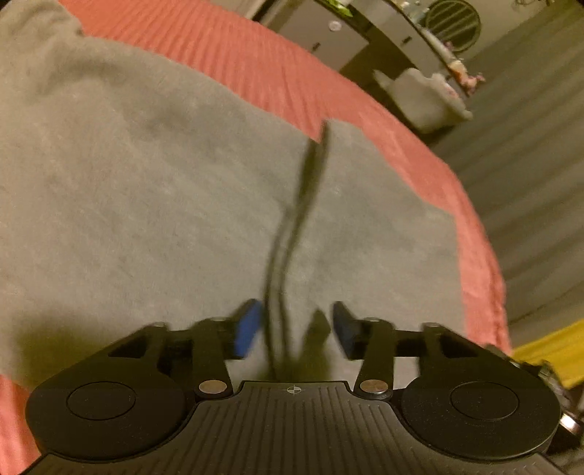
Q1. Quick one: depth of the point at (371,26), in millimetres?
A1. ~995 mm

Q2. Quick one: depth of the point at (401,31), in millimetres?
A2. ~953 mm

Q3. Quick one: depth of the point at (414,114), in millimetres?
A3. ~1183 mm

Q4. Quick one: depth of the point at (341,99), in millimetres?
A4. ~356 mm

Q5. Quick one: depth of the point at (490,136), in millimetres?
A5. ~1108 mm

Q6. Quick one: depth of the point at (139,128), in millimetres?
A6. ~128 mm

